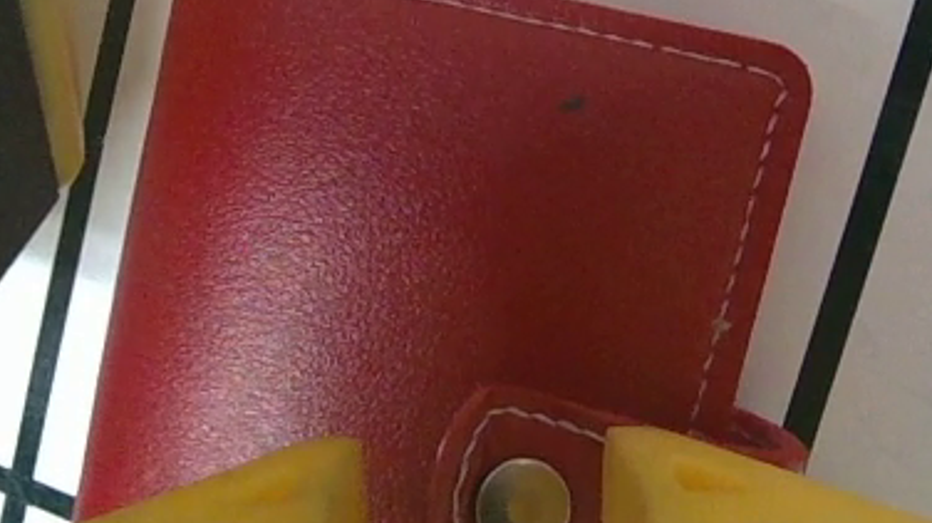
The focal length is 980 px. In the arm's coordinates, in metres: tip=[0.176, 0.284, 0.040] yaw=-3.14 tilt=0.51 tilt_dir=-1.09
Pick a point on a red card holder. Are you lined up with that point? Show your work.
Red card holder: at (452, 219)
Going straight down, the gripper lands at: (504, 451)
Offset right in the picture ≈ -0.006 m
Offset up in the picture ≈ 0.024 m
Picture right, in the arm's axes = (cos(yaw), sin(yaw)) = (cos(-3.14), sin(-3.14)) = (-1.000, -0.002)
Picture up, in the arm's axes = (-sin(yaw), cos(yaw)) = (0.002, -1.000)
Move = offset right × picture right + offset up × picture up = -0.006 × (-1.000, -0.002) + 0.024 × (0.002, -1.000) = (0.006, -0.024) m
New position = tip + move = (0.176, 0.284) + (0.006, -0.024) = (0.182, 0.260) m
Distance to move = √(0.006² + (-0.024)²) = 0.025 m
Lined up (within 0.02 m)? 0.025 ≥ 0.02, so no
